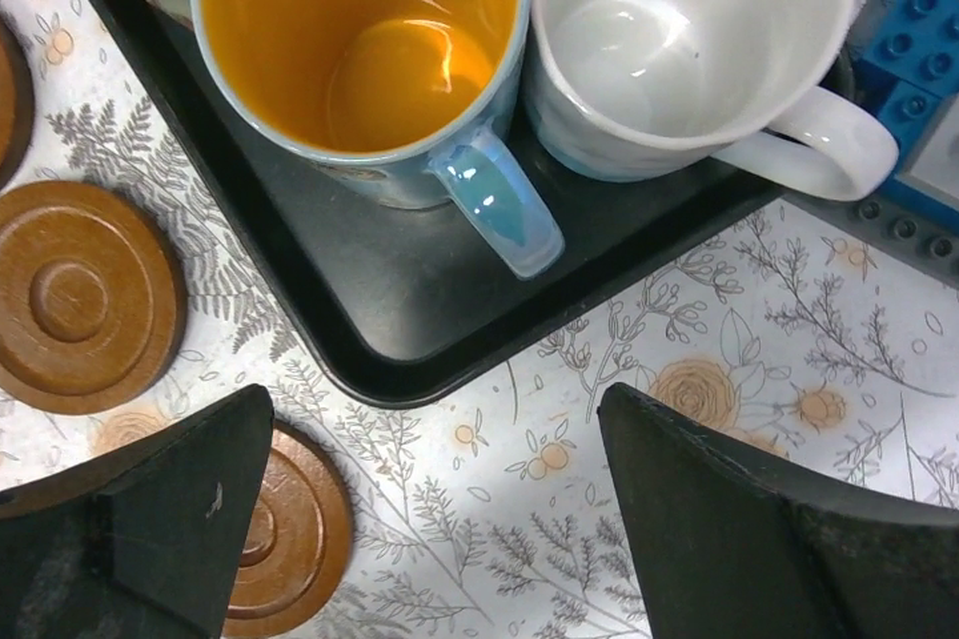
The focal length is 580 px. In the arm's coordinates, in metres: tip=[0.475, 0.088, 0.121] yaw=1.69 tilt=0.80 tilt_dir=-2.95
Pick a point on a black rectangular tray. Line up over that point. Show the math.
Black rectangular tray: pixel (410, 309)
Spot straight below the gripper: (457, 348)
Gap right in the picture ≈ -0.021 m
Gap up in the picture ≈ 0.017 m
Picture right, in the arm's axes = (cos(yaw), sin(yaw)) = (cos(1.69), sin(1.69)) = (-0.119, 0.993)
Picture up, in the arm's axes = (-sin(yaw), cos(yaw)) = (-0.993, -0.119)
Move = gap right × picture right + gap up × picture up = -0.021 × (-0.119, 0.993) + 0.017 × (-0.993, -0.119) = (-0.014, -0.023) m
Target = tip + move = (0.475, 0.088) + (-0.014, -0.023) = (0.461, 0.065) m
Distance to move = √((-0.014)² + (-0.023)²) = 0.027 m
Lined up before moving (within 0.02 m)? 0.027 ≥ 0.02, so no
